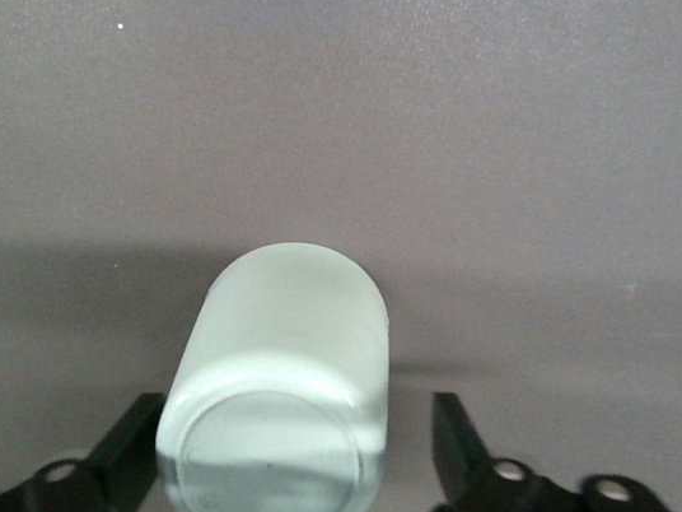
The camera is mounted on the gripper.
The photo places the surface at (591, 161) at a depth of 7.3 inches.
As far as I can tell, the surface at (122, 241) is 7.3 inches from the camera.
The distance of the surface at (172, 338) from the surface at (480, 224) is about 5.0 inches.
